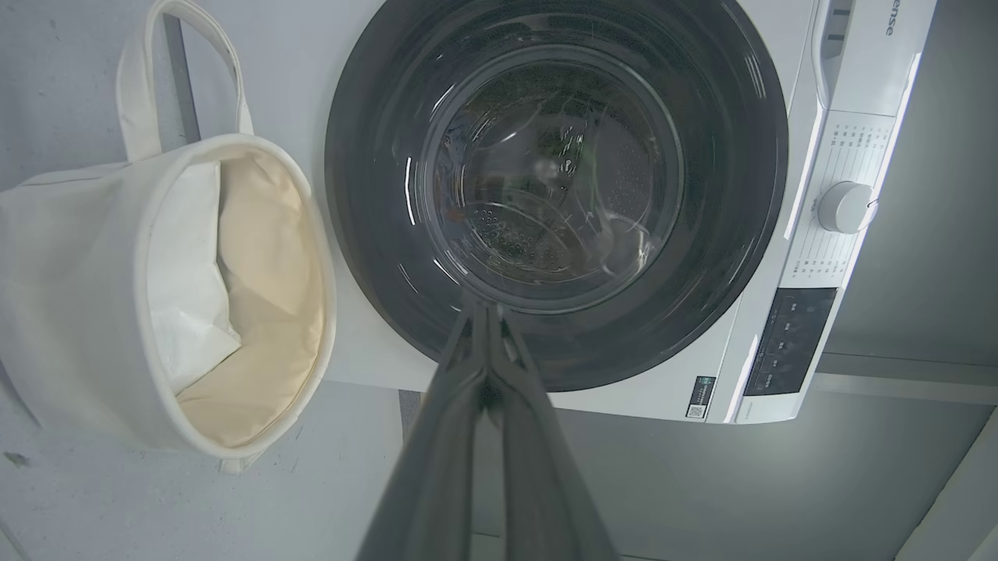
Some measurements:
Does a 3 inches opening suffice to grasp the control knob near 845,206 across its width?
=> yes
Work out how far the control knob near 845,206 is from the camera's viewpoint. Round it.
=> From where the picture was taken, the control knob near 845,206 is about 0.42 meters away.
